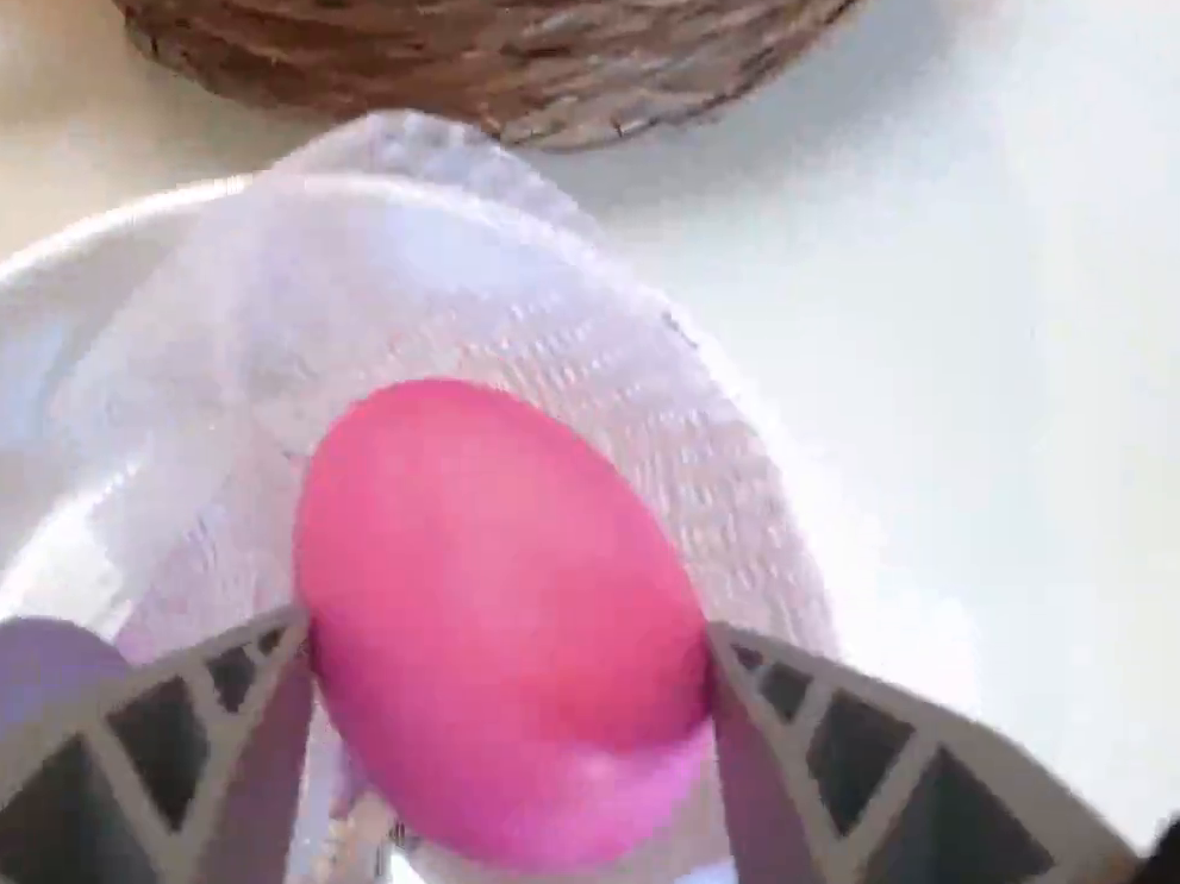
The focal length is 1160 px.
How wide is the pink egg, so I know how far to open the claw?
About 4.0 centimetres.

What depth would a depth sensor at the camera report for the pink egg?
About 11.5 centimetres.

